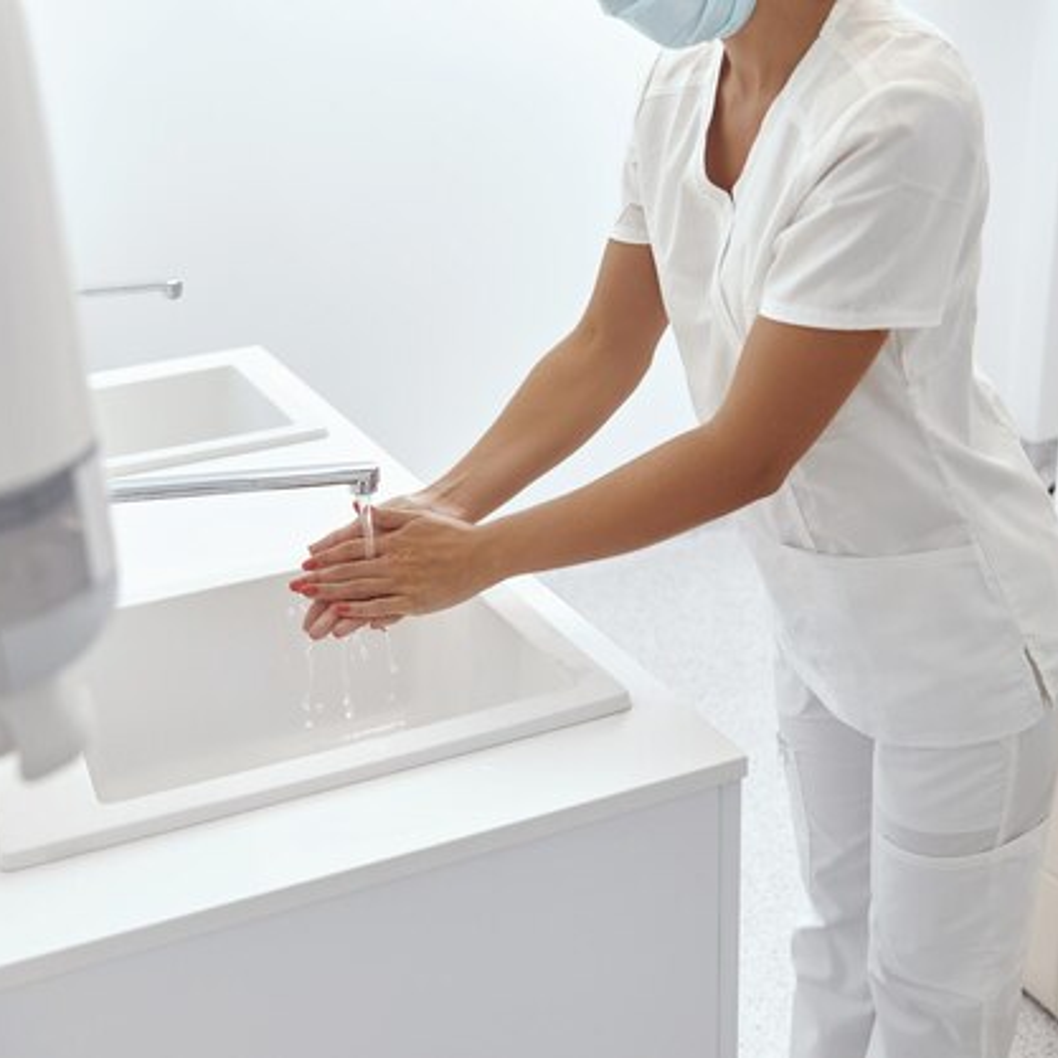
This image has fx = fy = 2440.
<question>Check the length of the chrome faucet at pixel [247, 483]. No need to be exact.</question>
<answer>0.2 m</answer>
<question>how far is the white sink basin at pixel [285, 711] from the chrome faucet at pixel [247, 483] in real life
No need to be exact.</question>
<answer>0.3 m</answer>
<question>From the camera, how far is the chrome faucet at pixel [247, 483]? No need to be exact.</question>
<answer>1.8 m</answer>
